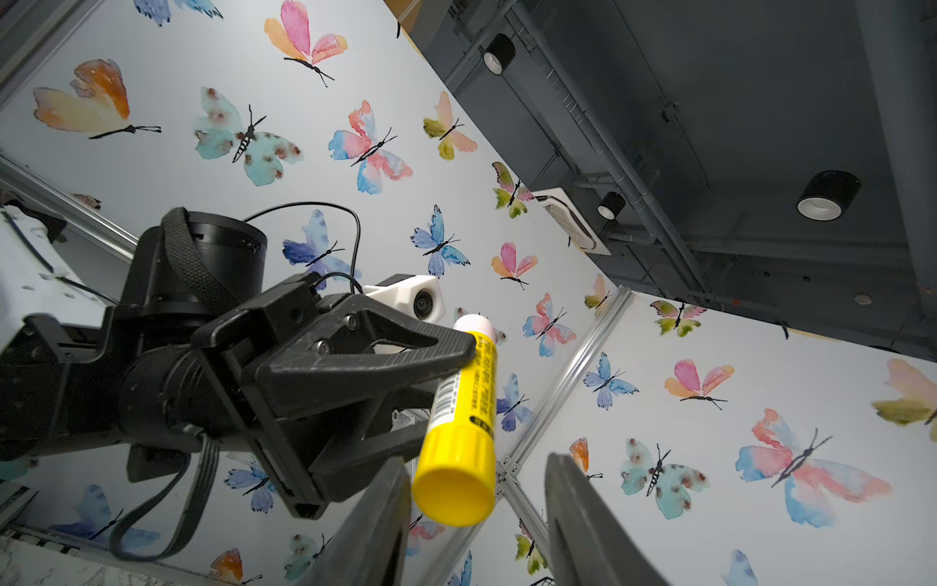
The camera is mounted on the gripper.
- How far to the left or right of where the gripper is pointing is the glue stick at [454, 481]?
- Left: 0.005 metres.
